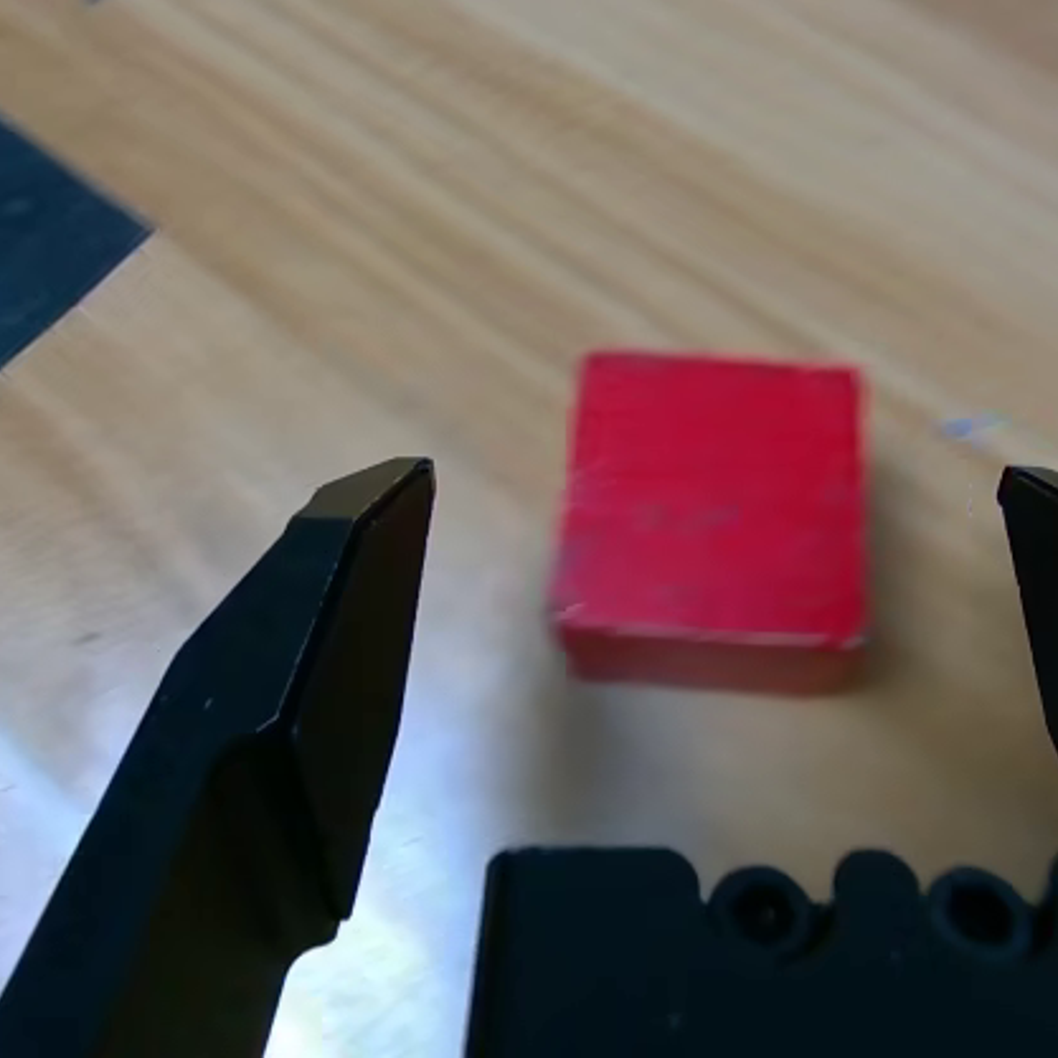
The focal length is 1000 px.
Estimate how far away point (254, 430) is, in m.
0.173
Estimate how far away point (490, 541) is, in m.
0.161
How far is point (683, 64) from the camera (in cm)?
20.1
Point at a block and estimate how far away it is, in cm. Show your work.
Pixel: (719, 513)
Endpoints: (566, 490), (862, 510)
Size in the image = sqrt((862 - 566)^2 + (510 - 490)^2) = 297 px
Physical size ≈ 3.8 cm
Depth = focal length * physical size / size in the image = 1000 * 3.8 / 297 = 12.8 cm
